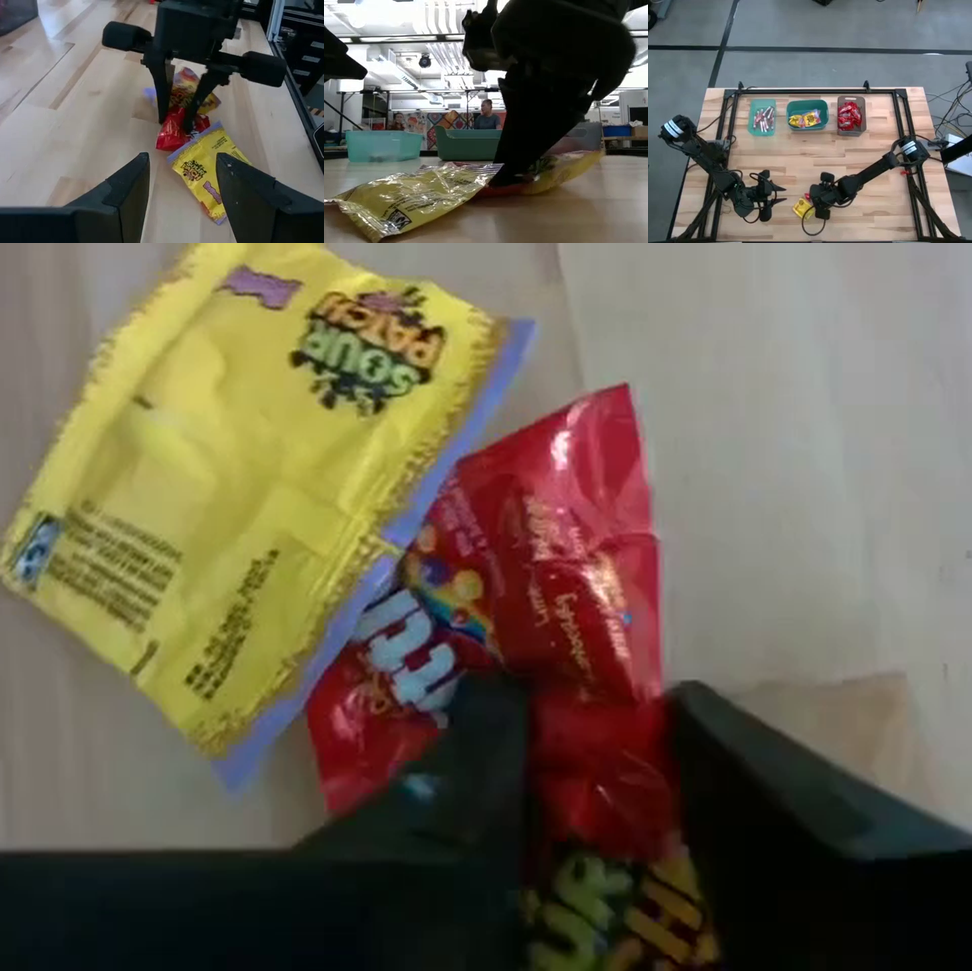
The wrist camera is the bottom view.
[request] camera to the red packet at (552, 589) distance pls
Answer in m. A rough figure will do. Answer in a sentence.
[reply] The camera is separated from the red packet at (552, 589) by 0.09 m.
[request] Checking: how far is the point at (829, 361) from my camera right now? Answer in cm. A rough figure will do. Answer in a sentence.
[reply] The camera is separated from the point at (829, 361) by 10 cm.
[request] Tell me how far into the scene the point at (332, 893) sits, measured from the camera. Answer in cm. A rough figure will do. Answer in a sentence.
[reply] From where the picture was taken, the point at (332, 893) is about 3 cm away.
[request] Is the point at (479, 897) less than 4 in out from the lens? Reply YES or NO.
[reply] YES
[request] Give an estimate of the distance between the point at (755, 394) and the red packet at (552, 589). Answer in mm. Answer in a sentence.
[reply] The real-world distance between the point at (755, 394) and the red packet at (552, 589) is approximately 48 mm.
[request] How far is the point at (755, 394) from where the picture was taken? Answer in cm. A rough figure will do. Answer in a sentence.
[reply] Looking through the camera, the point at (755, 394) is about 10 cm away.
